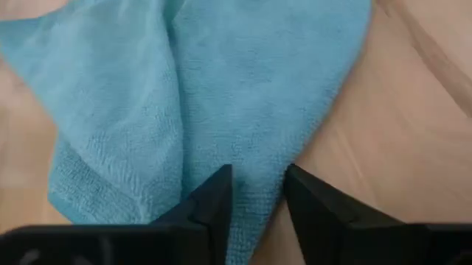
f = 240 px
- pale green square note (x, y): pale green square note not found
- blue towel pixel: (x=243, y=87)
